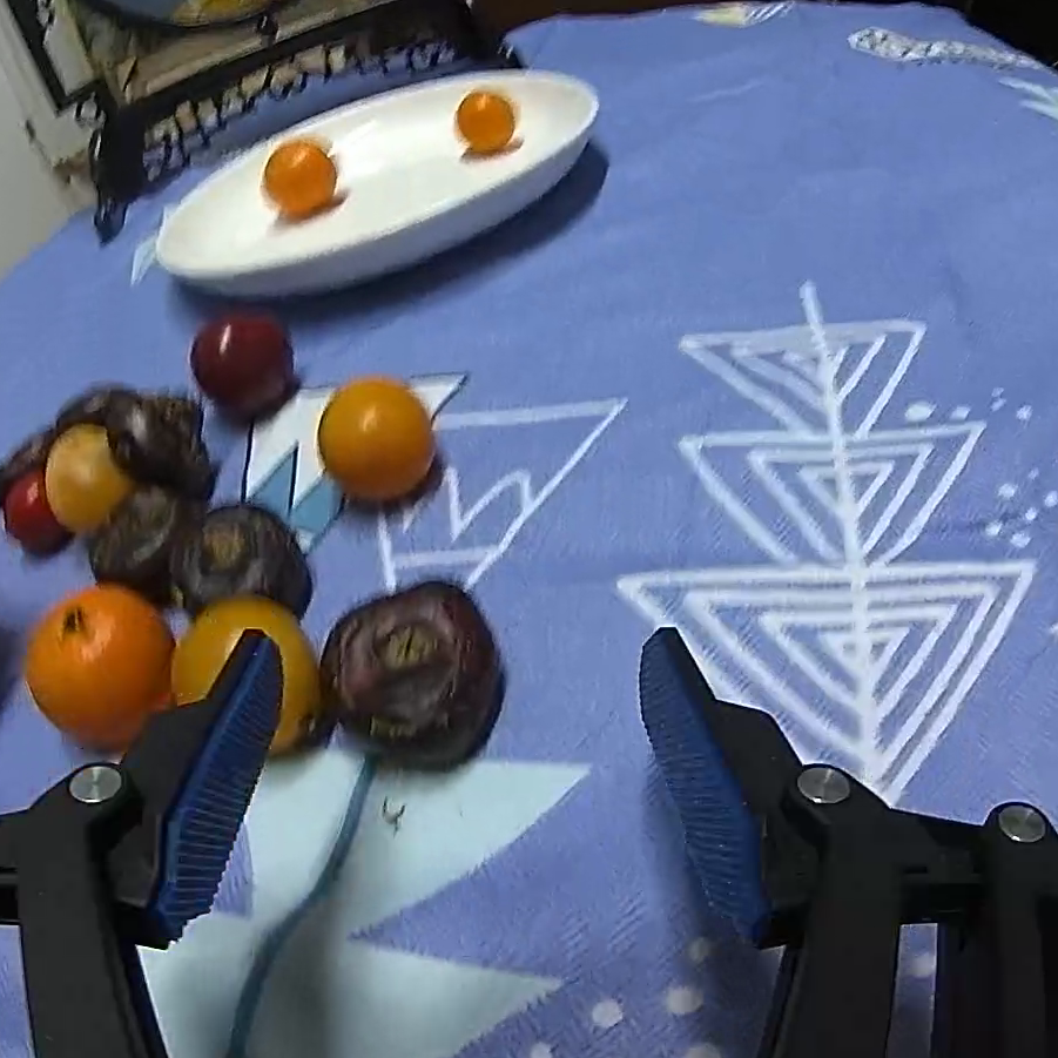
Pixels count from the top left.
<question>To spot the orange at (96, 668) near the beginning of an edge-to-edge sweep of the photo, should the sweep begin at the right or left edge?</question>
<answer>left</answer>
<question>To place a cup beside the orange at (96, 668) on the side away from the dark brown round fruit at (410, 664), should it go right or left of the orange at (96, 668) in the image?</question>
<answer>left</answer>
